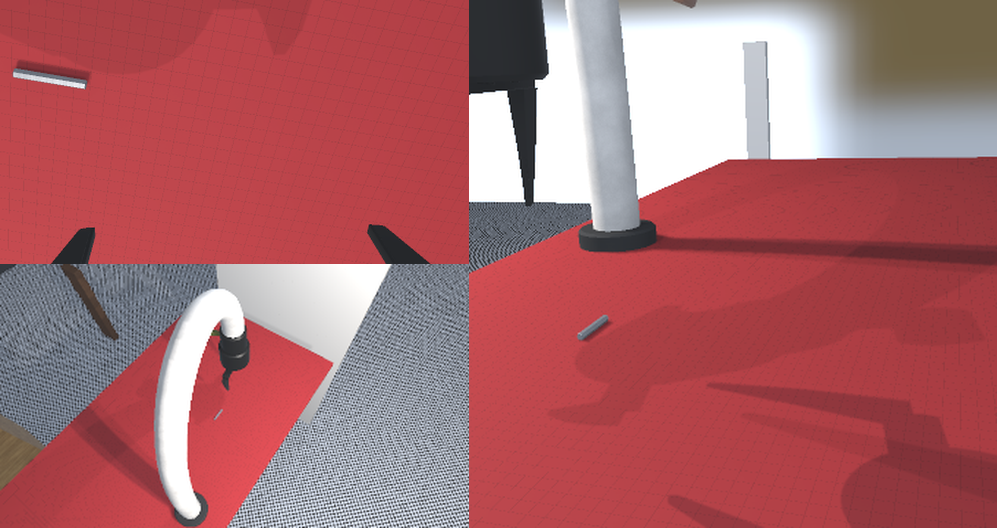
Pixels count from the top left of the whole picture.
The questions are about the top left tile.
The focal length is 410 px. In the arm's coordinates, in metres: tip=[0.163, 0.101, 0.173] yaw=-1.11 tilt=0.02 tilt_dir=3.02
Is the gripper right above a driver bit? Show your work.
Driver bit: at (50, 79)
Spot straight below the gripper: (213, 108)
Error right in the image ~ -0.095 m
Error up in the image ~ 0.023 m
Image right, in the arm's axes = (cos(yaw), sin(yaw)) = (cos(-1.11), sin(-1.11)) = (0.445, -0.896)
Image up, in the arm's axes = (-sin(yaw), cos(yaw)) = (0.896, 0.445)
Move = error right * image right + error up * image up = -0.095 * (0.445, -0.896) + 0.023 * (0.896, 0.445) = (-0.022, 0.095) m
New position = tip + move = (0.163, 0.101) + (-0.022, 0.095) = (0.141, 0.196) m
Length of the move = sqrt((-0.022)**2 + 0.095**2) = 0.098 m
Lined up (within 0.02 m)? 0.098 >= 0.02, so no
